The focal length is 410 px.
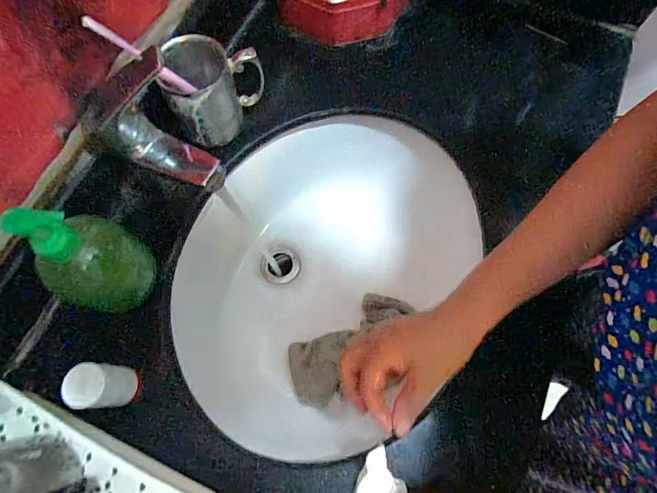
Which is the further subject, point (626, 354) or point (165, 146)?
point (165, 146)

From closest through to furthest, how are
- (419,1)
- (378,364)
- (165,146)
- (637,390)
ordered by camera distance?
(637,390), (378,364), (165,146), (419,1)

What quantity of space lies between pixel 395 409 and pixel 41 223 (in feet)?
1.076

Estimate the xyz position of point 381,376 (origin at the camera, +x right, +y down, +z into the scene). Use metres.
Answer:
(0.045, 0.111, 0.347)

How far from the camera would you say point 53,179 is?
38.9 centimetres

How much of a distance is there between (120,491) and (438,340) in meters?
0.306

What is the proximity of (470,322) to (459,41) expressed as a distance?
1.445 feet

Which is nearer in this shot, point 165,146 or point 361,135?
point 165,146

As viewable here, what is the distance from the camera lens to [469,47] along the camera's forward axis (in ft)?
1.955

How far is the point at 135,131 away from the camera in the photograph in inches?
15.53

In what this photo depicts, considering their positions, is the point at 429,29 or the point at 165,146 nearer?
the point at 165,146

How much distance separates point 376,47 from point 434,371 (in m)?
0.454

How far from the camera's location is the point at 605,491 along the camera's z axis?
0.380m

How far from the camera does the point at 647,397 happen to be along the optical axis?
25.8 centimetres

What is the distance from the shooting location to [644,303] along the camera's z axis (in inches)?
10.69

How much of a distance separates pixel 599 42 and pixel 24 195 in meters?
0.736

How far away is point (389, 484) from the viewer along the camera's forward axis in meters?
0.370

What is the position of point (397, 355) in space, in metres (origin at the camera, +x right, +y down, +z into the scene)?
(0.060, 0.094, 0.351)

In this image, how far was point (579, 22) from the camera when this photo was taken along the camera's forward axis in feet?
1.856

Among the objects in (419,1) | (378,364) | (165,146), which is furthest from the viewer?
(419,1)

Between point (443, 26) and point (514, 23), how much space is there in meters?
0.101

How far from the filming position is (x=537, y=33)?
0.580 metres

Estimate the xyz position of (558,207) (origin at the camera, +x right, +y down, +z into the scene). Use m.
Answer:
(0.195, -0.033, 0.345)
